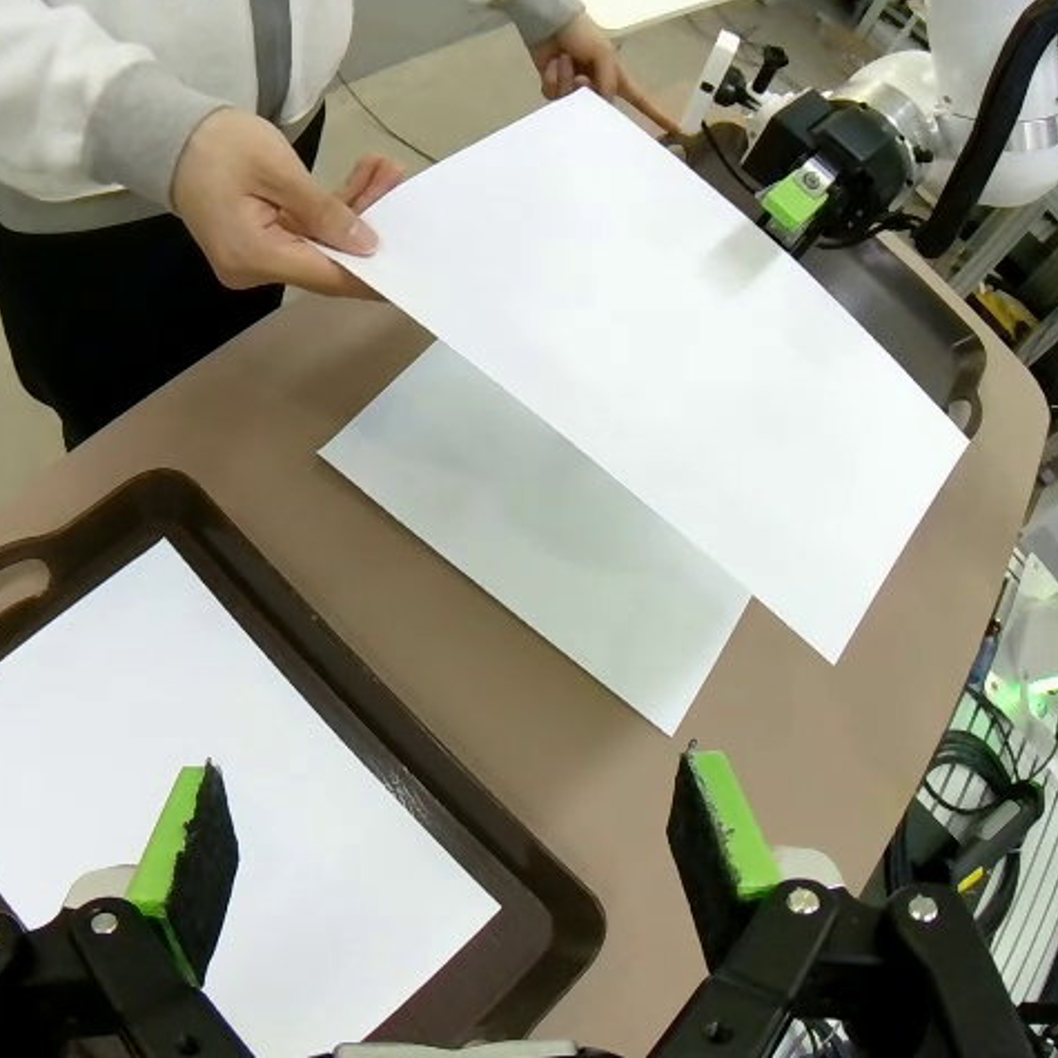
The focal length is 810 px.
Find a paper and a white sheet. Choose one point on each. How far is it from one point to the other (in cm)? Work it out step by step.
Paper: at (562, 250), depth ≈ 39.2 cm
White sheet: at (444, 451), depth ≈ 54.8 cm
Difference across the image ≈ 10.6 cm
Depth difference = 54.8 − 39.2 = 15.6 cm
Straight-line distance = √(difference across the image² + depth difference²) = √(10.6² + 15.6²) = 18.9 cm
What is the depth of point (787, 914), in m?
0.094
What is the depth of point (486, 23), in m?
2.293
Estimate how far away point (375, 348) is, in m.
0.574
